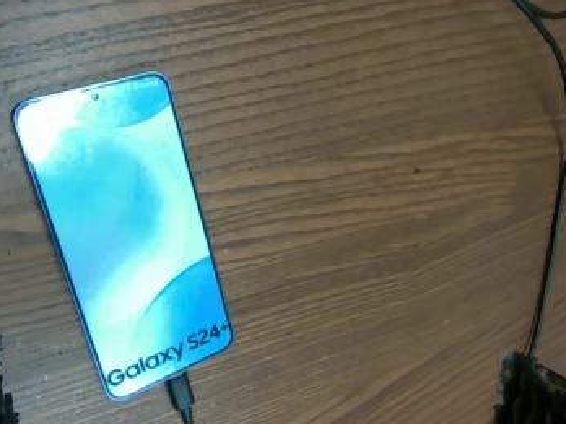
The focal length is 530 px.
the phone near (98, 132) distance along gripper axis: 17 cm.
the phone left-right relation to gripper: Left.
